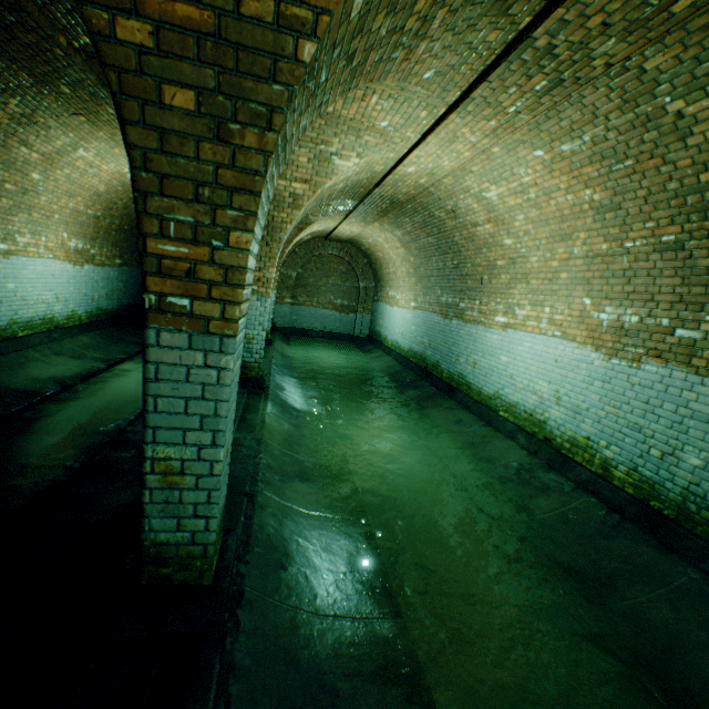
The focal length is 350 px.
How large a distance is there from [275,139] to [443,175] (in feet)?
16.6

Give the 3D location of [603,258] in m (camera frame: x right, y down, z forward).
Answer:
(3.32, -1.28, 4.74)

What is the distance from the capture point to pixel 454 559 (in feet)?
12.3

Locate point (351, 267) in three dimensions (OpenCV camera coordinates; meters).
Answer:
(-0.13, -4.17, 16.98)

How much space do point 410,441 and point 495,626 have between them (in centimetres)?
379

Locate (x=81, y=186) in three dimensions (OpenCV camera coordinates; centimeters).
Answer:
(-621, -382, 806)

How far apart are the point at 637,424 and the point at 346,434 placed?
4326 millimetres

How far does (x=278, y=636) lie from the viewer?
234 cm

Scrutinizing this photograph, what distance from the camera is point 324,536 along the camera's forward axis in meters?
3.56

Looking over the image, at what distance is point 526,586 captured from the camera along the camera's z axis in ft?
11.6

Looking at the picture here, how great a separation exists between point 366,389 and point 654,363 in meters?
6.72

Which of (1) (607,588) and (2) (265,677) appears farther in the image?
(1) (607,588)

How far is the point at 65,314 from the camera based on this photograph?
897 centimetres

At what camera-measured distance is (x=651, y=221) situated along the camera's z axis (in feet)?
13.0

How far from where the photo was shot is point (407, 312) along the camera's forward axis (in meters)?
12.4

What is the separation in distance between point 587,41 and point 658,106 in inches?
42.5

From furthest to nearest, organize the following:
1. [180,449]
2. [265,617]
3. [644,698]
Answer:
1. [644,698]
2. [265,617]
3. [180,449]

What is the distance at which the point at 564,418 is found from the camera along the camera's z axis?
5.37 m

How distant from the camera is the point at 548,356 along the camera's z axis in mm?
5781

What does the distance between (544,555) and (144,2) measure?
17.0ft

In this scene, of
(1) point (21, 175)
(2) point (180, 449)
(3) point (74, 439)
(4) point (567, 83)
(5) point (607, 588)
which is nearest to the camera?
(2) point (180, 449)

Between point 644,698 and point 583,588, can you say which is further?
point 583,588

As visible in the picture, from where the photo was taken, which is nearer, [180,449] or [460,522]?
[180,449]
